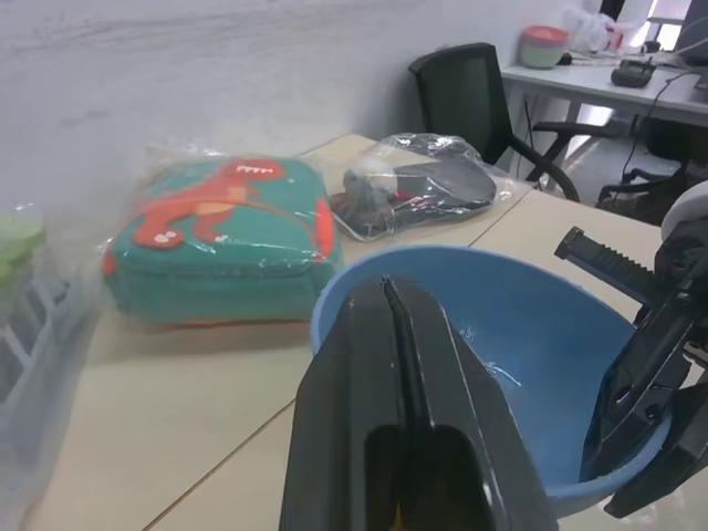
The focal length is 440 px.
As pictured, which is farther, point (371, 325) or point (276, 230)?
point (276, 230)

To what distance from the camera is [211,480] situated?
329 mm

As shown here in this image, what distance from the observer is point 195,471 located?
335 millimetres

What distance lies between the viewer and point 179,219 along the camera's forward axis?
1.386 ft

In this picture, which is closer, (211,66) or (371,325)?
(371,325)

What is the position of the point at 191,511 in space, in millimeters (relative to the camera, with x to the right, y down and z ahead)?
(-116, 178, 312)

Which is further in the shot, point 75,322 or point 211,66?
point 211,66

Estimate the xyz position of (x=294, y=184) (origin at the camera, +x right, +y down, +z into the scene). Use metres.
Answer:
(-0.068, -0.097, 0.515)

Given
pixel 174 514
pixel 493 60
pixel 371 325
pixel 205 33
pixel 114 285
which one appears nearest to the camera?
pixel 371 325

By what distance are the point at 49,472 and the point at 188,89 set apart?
20.18 inches

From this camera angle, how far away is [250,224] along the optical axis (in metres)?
0.430

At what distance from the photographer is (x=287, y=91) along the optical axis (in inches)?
30.13

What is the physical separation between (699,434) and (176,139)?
670 millimetres

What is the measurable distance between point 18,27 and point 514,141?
1.062 m

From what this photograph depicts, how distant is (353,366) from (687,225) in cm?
20.0

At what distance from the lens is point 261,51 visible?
698mm

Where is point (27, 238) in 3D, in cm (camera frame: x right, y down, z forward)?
(-31.5, -2.7, 41.7)

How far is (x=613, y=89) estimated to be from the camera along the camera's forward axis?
1.051 m

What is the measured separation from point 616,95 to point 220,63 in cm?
92.4

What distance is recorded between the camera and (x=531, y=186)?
734 mm

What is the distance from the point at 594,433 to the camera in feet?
0.531

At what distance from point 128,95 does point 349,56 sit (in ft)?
1.445

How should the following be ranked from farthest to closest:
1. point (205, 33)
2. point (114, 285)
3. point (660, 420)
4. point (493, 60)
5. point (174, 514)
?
point (493, 60) → point (205, 33) → point (114, 285) → point (174, 514) → point (660, 420)
